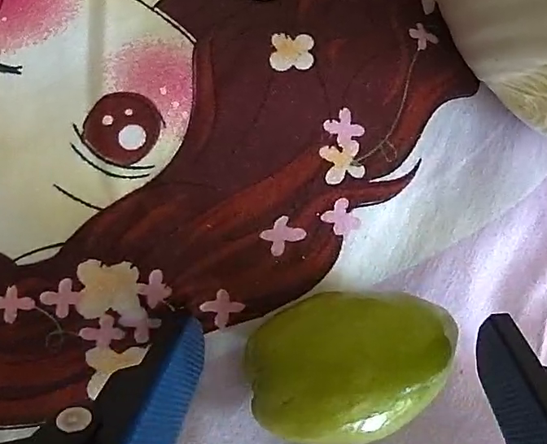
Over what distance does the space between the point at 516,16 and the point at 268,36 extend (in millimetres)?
67

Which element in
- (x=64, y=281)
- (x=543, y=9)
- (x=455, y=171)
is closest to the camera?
(x=543, y=9)

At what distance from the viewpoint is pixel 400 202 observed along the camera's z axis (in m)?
0.14

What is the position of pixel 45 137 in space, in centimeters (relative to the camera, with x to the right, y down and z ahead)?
(-6.0, -2.1, 11.9)

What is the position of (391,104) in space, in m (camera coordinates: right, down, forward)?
(0.034, -0.035, 0.141)

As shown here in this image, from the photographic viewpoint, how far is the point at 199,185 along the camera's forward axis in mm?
128

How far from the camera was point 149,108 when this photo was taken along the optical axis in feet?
0.41

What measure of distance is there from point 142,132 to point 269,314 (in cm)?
5.8

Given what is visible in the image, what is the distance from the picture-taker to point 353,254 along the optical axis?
5.33 inches

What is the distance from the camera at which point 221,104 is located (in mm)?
128

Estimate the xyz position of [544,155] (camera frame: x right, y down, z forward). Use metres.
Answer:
(0.093, -0.022, 0.152)

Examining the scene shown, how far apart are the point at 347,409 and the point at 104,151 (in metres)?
0.09

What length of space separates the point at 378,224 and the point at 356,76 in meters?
0.04

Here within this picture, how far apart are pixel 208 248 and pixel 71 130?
0.05 metres

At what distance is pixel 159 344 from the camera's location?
10.3cm

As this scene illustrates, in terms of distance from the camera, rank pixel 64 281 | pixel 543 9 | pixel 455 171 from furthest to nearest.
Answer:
pixel 455 171, pixel 64 281, pixel 543 9

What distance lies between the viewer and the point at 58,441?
0.242 feet

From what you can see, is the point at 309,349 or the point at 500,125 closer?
the point at 309,349

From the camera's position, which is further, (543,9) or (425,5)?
(425,5)

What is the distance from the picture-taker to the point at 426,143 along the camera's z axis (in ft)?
0.47

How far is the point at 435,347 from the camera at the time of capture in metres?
0.11

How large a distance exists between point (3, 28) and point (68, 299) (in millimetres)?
75

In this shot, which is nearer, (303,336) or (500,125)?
(303,336)
